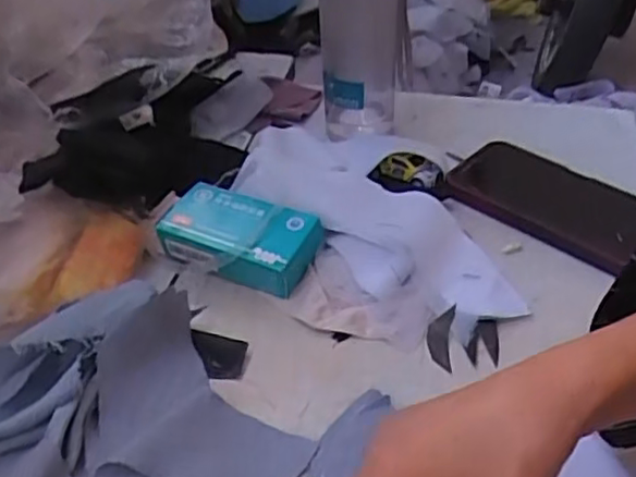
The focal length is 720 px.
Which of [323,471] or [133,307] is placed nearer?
[323,471]

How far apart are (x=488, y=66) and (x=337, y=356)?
4.542 feet

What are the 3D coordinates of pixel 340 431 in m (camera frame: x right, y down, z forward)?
(0.012, 0.105, 0.388)

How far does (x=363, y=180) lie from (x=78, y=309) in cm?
22.9

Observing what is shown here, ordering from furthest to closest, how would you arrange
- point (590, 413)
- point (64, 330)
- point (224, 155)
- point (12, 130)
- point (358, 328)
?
1. point (224, 155)
2. point (12, 130)
3. point (358, 328)
4. point (64, 330)
5. point (590, 413)

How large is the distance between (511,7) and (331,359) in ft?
5.70

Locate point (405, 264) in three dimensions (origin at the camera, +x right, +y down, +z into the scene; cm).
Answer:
(5.8, 1.7, 47.5)

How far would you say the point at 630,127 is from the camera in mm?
623

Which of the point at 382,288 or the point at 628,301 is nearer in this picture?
the point at 628,301

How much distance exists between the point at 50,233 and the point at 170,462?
0.18 m

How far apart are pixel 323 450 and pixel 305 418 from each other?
3.0 cm

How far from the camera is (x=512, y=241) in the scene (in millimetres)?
516

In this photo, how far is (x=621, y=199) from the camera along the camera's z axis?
537 millimetres

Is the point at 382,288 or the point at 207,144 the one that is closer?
the point at 382,288

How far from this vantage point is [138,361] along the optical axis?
0.43m

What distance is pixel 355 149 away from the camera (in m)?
0.57

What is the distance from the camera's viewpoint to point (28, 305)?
17.61 inches

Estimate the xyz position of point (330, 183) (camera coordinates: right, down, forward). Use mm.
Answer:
(10, -41, 539)

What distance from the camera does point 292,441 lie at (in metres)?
0.40

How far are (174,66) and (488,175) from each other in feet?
0.85

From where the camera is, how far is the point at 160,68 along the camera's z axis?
1.826ft

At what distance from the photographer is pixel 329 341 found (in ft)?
1.49

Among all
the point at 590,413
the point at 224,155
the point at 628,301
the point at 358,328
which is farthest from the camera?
the point at 224,155
